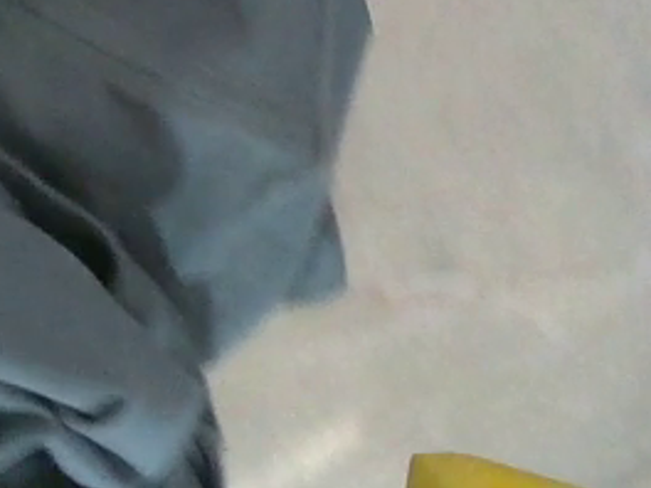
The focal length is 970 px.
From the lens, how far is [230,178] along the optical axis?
0.845 ft

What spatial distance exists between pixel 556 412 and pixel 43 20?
0.236 metres

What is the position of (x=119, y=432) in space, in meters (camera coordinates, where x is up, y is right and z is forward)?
(-0.044, -0.049, 0.228)

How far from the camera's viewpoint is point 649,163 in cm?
39.6

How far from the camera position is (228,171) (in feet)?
0.841

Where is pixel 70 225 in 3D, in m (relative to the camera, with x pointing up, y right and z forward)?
(0.005, -0.064, 0.236)

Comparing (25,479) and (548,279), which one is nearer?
(25,479)

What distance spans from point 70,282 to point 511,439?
7.78 inches

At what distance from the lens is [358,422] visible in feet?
1.088

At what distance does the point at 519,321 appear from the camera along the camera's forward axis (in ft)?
1.194

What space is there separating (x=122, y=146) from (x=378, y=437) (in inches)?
5.70

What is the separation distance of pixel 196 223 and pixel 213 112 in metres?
0.031

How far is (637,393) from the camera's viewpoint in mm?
390

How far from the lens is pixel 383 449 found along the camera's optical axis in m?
0.336

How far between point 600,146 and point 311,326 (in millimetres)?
140

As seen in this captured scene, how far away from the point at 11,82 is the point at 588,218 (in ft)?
0.762

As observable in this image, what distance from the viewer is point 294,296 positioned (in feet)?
1.023

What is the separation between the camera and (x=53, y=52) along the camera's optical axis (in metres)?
0.232

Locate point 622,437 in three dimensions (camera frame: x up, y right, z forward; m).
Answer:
(-0.070, 0.108, 0.386)
